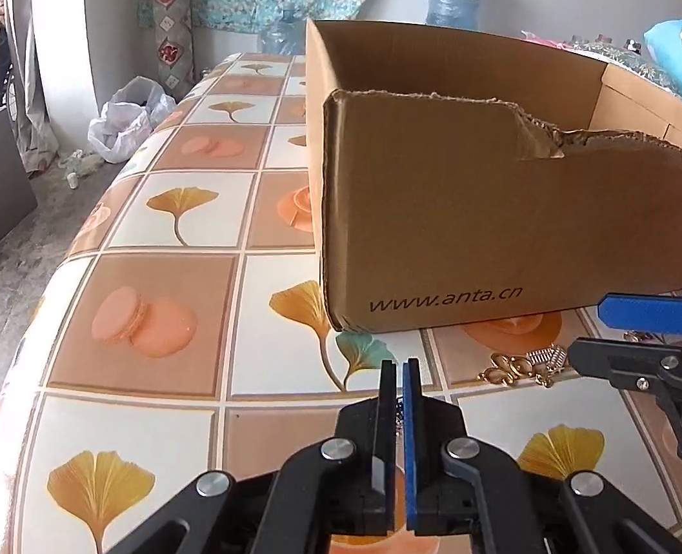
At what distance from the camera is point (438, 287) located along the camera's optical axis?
17.1cm

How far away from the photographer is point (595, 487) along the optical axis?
0.183ft

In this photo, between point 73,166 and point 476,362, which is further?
point 73,166

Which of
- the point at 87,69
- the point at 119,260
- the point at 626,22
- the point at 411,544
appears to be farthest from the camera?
the point at 626,22

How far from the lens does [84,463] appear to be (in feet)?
0.425

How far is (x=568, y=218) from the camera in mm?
150

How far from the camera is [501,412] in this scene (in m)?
0.157

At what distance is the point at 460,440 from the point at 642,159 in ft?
0.467

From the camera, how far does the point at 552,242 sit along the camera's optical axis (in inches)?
6.25

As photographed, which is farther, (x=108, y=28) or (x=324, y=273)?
(x=108, y=28)

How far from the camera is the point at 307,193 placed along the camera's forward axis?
0.280 m

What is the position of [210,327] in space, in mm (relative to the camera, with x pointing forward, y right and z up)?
(189, -65, -25)

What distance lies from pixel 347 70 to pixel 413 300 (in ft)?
0.720

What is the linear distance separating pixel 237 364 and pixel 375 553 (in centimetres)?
10.1

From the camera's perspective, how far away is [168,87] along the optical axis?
1.611 m

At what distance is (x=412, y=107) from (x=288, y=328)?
120 millimetres

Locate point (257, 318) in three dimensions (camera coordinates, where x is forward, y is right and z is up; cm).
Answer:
(19.5, -4.2, -2.1)

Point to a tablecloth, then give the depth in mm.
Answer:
(152,265), 218 mm
